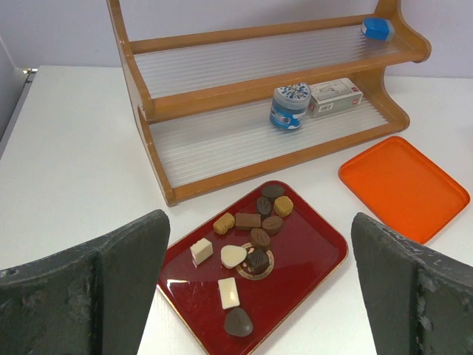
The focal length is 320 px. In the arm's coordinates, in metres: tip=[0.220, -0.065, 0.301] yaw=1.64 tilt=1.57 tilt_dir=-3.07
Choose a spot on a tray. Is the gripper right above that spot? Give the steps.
Tray: at (308, 245)
Going straight down, the gripper lands at: (225, 347)
Error right in the picture ≈ 0.107 m
Error up in the picture ≈ 0.138 m
Picture right, in the arm's axes = (cos(yaw), sin(yaw)) = (cos(1.64), sin(1.64)) = (-0.069, 0.998)
Picture up, in the arm's axes = (-sin(yaw), cos(yaw)) = (-0.998, -0.069)
Move = error right × picture right + error up × picture up = 0.107 × (-0.069, 0.998) + 0.138 × (-0.998, -0.069) = (-0.145, 0.097) m
Goal = tip + move = (0.220, -0.065) + (-0.145, 0.097) = (0.075, 0.032) m
Length of the move = √((-0.145)² + 0.097²) = 0.174 m
Lined up (within 0.02 m)? 0.174 ≥ 0.02, so no
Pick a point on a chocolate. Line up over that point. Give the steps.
Chocolate: at (247, 220)
Going straight down, the gripper lands at: (225, 347)
Error right in the picture ≈ 0.014 m
Error up in the picture ≈ 0.162 m
Picture right, in the arm's axes = (cos(yaw), sin(yaw)) = (cos(1.64), sin(1.64)) = (-0.069, 0.998)
Picture up, in the arm's axes = (-sin(yaw), cos(yaw)) = (-0.998, -0.069)
Move = error right × picture right + error up × picture up = 0.014 × (-0.069, 0.998) + 0.162 × (-0.998, -0.069) = (-0.163, 0.003) m
Goal = tip + move = (0.220, -0.065) + (-0.163, 0.003) = (0.057, -0.062) m
Length of the move = √((-0.163)² + 0.003²) = 0.163 m
Lined up to begin with (within 0.02 m)? 0.163 ≥ 0.02, so no
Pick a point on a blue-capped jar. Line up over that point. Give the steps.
Blue-capped jar: at (291, 96)
Going straight down, the gripper lands at: (225, 347)
Error right in the picture ≈ 0.069 m
Error up in the picture ≈ 0.368 m
Picture right, in the arm's axes = (cos(yaw), sin(yaw)) = (cos(1.64), sin(1.64)) = (-0.069, 0.998)
Picture up, in the arm's axes = (-sin(yaw), cos(yaw)) = (-0.998, -0.069)
Move = error right × picture right + error up × picture up = 0.069 × (-0.069, 0.998) + 0.368 × (-0.998, -0.069) = (-0.372, 0.043) m
Goal = tip + move = (0.220, -0.065) + (-0.372, 0.043) = (-0.152, -0.022) m
Length of the move = √((-0.372)² + 0.043²) = 0.374 m
Lined up to begin with (within 0.02 m)? 0.374 ≥ 0.02, so no
